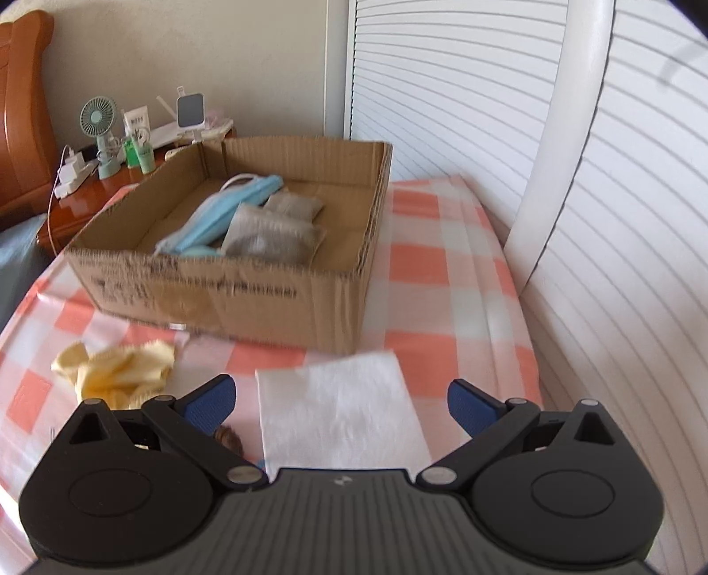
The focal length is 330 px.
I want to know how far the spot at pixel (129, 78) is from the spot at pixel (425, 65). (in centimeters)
79.3
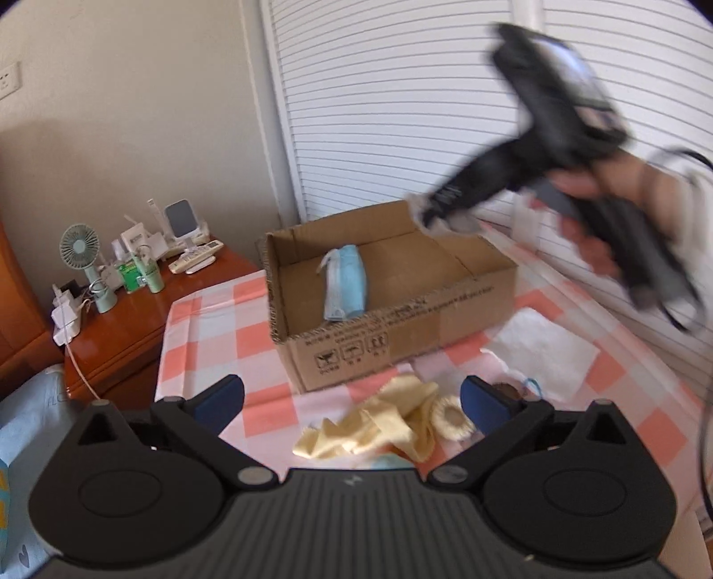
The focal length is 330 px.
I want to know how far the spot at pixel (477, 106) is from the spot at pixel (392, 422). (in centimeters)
52.5
